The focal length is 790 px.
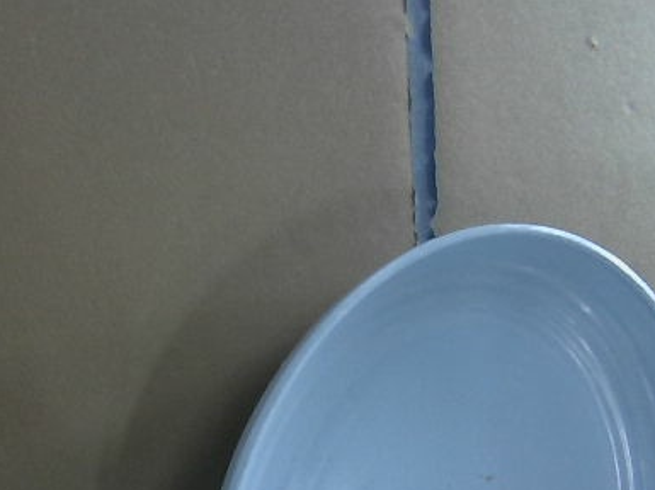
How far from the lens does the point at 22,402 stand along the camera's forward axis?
0.173 meters

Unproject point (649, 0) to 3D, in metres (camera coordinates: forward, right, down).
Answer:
(0.309, 0.118, -0.090)

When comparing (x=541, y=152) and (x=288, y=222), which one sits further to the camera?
(x=541, y=152)

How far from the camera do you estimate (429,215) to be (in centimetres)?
24.4

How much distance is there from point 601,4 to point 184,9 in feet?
0.534

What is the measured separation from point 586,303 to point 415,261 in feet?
0.280

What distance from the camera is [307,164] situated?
0.722 ft

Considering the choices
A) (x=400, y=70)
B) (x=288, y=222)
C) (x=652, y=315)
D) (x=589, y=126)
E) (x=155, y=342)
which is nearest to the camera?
(x=155, y=342)

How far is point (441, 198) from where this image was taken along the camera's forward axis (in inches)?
9.73

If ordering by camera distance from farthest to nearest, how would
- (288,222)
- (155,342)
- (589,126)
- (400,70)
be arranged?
(589,126), (400,70), (288,222), (155,342)

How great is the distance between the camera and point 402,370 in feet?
0.750

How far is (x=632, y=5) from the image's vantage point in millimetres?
303

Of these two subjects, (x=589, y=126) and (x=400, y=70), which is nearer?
(x=400, y=70)

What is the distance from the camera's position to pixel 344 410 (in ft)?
0.708

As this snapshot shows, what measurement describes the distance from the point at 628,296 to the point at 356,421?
0.102 metres

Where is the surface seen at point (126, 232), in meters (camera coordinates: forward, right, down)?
(0.190, -0.049, -0.003)

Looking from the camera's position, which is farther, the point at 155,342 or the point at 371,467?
the point at 371,467

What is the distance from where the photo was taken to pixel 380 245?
0.765 feet

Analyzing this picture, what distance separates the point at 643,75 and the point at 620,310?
9.6 cm

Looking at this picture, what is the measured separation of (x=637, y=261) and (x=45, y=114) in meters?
0.218

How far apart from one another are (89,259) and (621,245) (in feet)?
0.646

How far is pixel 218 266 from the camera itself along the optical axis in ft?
0.666

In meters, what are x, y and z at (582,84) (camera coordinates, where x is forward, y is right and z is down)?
(0.287, 0.088, -0.055)
